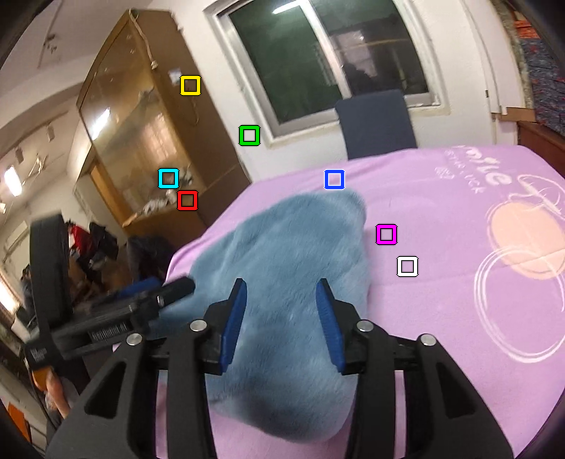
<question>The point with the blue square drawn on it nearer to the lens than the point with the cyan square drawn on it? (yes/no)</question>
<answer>yes</answer>
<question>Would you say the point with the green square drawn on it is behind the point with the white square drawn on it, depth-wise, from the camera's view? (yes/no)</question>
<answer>yes</answer>
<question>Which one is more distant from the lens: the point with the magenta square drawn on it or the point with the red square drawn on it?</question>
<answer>the point with the red square drawn on it</answer>
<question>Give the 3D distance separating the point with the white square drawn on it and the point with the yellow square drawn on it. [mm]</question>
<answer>1398 mm</answer>
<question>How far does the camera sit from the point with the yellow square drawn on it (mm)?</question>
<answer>1015 mm</answer>
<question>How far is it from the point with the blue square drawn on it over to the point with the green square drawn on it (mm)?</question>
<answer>1032 mm</answer>
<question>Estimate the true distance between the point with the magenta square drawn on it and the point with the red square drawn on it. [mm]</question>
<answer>1085 mm</answer>
